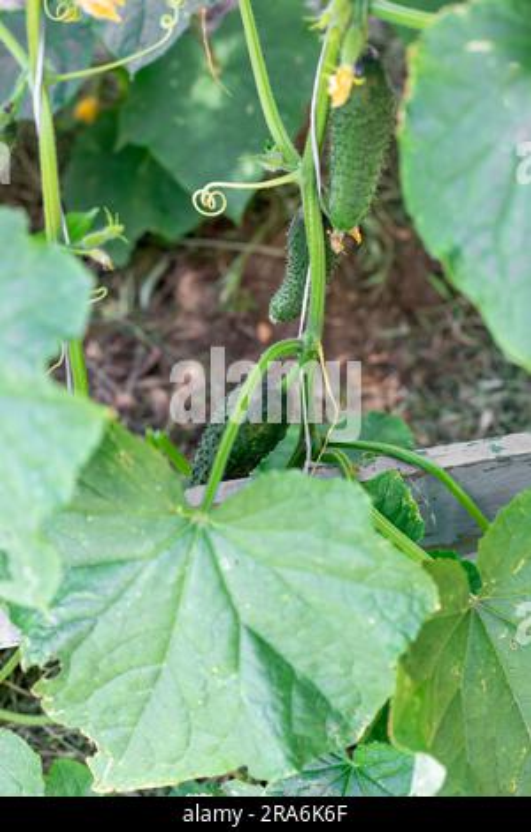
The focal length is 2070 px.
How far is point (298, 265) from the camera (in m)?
1.000
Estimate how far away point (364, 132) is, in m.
0.924
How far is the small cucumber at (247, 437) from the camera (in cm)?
103.9
